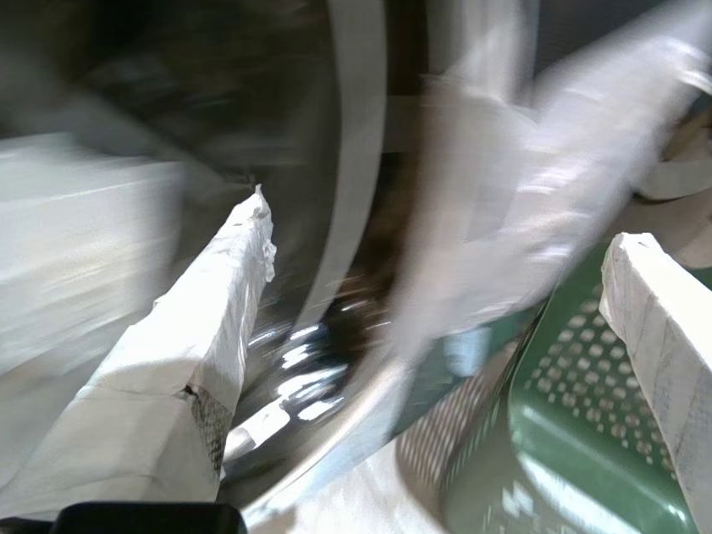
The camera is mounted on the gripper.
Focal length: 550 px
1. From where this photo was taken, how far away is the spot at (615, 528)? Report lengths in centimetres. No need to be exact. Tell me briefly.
The depth of the spot at (615, 528) is 62cm.
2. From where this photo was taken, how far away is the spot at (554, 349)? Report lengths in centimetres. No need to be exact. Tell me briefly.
The depth of the spot at (554, 349) is 59cm.
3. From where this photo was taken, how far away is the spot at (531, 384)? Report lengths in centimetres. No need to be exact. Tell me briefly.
The depth of the spot at (531, 384) is 64cm.
